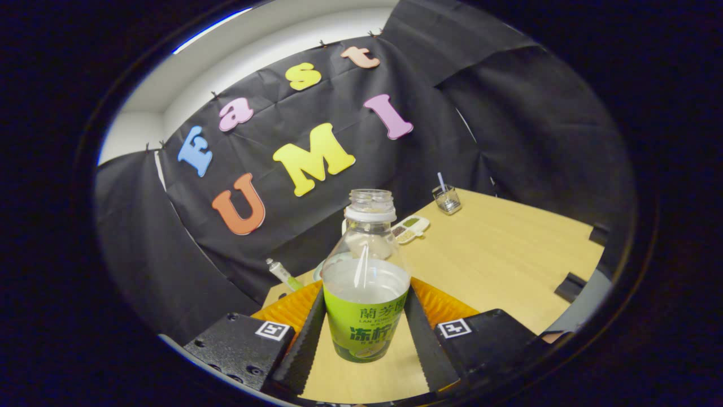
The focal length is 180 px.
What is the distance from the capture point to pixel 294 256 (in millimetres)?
849

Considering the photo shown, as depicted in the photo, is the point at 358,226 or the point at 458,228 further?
the point at 458,228

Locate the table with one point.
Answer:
(508, 254)

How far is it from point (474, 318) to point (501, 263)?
13.99 inches

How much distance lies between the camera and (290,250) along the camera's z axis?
844 millimetres

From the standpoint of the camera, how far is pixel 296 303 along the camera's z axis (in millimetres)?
94

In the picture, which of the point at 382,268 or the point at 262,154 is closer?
the point at 382,268

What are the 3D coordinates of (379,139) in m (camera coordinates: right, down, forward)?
(0.063, -0.384, 0.853)

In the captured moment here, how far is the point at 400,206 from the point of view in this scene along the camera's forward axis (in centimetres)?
90.7

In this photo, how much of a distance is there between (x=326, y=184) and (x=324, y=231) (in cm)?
26.1

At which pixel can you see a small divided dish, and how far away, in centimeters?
(410,228), 69.0 centimeters

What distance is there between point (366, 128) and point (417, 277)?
0.794 m

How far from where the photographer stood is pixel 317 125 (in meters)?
0.827

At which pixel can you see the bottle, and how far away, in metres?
(366, 282), 0.094 metres

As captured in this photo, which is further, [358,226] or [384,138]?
[384,138]

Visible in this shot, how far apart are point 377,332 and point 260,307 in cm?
111.4

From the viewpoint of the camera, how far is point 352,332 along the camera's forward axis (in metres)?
0.092

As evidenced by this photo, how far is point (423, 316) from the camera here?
0.257 ft

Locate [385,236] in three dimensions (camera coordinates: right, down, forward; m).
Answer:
(0.011, 0.020, 0.108)

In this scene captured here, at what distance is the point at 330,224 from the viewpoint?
86.6 centimetres

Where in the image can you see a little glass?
(447, 199)
